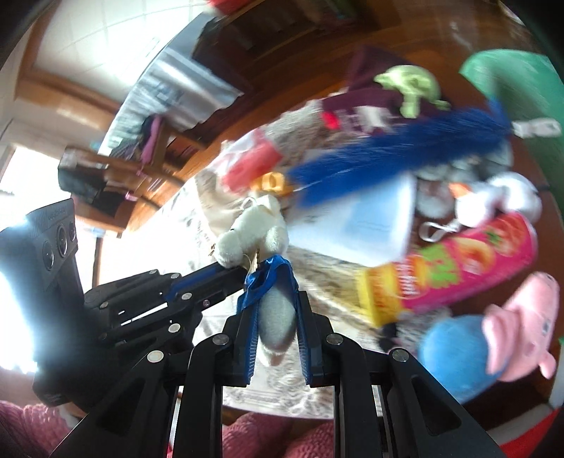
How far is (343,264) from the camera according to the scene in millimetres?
284

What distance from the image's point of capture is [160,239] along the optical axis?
0.620 meters

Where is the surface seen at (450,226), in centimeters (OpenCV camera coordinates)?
(21.2, -1.7, 20.3)

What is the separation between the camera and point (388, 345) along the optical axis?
0.665ft

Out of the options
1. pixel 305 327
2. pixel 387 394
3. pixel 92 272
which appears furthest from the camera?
pixel 92 272

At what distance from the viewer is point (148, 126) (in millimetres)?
1093

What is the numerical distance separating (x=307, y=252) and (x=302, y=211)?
0.065 metres

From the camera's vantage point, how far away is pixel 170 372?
6.1cm

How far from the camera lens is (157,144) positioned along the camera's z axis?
1114 millimetres

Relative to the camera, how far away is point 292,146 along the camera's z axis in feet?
1.258

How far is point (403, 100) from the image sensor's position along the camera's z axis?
18.7cm

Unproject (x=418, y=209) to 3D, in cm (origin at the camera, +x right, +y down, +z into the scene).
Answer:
(17.7, -3.8, 22.8)

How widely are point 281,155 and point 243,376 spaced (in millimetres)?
349

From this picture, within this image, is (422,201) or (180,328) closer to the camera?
(180,328)

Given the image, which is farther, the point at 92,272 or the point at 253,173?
the point at 92,272

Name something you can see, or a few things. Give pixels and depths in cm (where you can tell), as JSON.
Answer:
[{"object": "blue feather duster", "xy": [398, 148], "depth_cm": 20.4}, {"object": "crisp tube", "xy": [455, 271], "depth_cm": 14.9}, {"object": "white duck", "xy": [494, 201]}, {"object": "pink pig doll", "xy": [494, 335]}, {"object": "pale leg", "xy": [277, 326], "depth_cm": 9.7}, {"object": "blue satin skirt", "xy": [264, 278], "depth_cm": 11.5}]

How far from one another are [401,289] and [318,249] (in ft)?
0.482

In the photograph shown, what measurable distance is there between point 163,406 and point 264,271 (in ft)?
0.275
